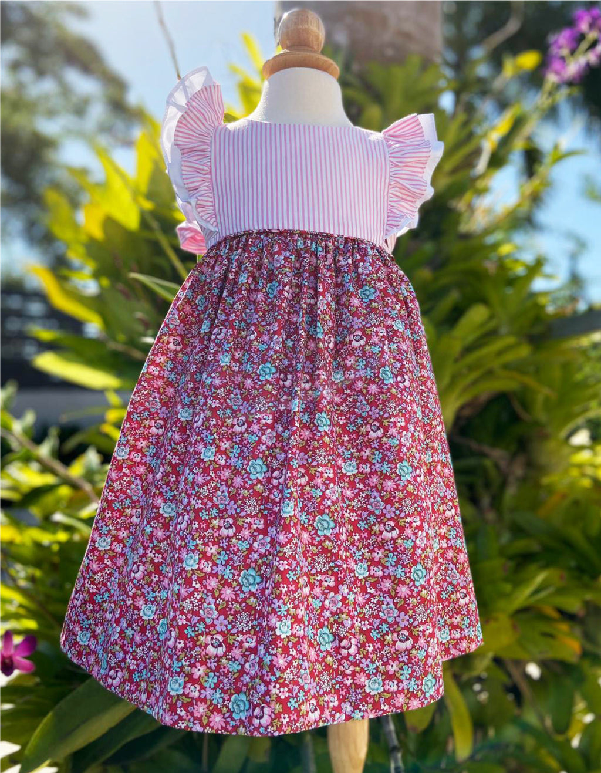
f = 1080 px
Q: Sanity check: how long is the flutter sleeve located at (193, 153) really, in cm?
A: 18.3 cm
Q: What's the span of the dress located at (283, 448) along its longest direction, in cm?
A: 57.7 cm
